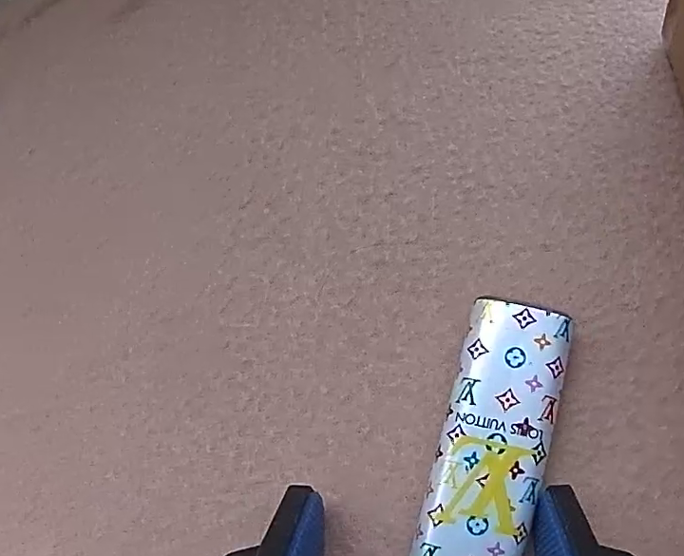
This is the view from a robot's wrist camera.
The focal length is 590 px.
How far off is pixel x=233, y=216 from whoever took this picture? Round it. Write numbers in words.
Fifteen centimetres.
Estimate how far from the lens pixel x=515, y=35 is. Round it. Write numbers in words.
Sixteen centimetres.
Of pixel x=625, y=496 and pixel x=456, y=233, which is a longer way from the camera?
Pixel x=456, y=233.
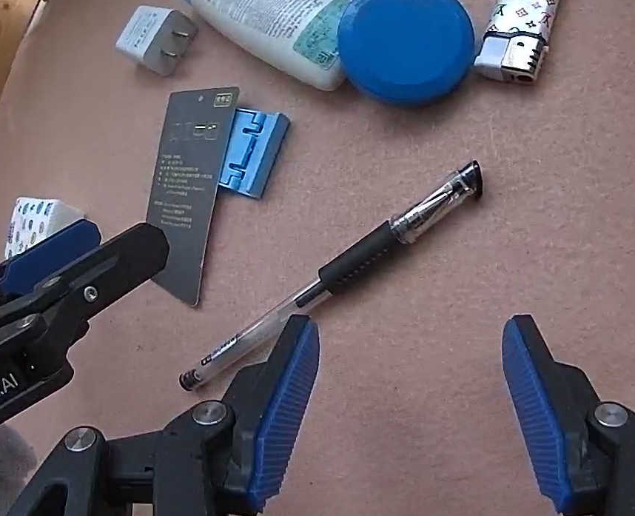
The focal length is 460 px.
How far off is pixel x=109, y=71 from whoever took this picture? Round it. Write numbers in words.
Twenty-nine centimetres.
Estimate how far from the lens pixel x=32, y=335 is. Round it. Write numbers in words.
Ten centimetres.
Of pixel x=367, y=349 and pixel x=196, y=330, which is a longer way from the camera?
Pixel x=196, y=330.
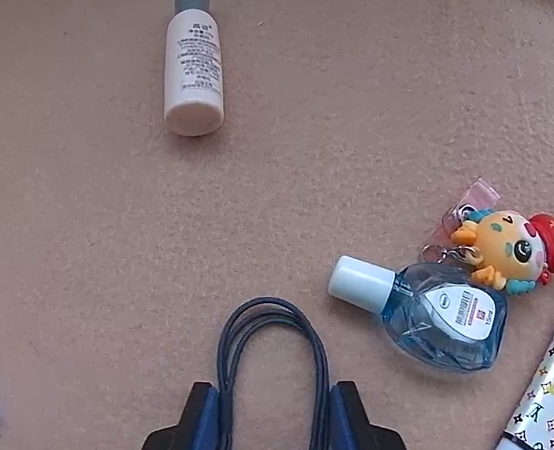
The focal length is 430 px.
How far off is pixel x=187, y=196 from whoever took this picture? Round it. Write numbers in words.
Fourteen centimetres.
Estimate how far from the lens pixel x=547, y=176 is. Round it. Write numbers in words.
Fifteen centimetres.
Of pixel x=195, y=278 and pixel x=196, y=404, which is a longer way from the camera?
Pixel x=195, y=278.
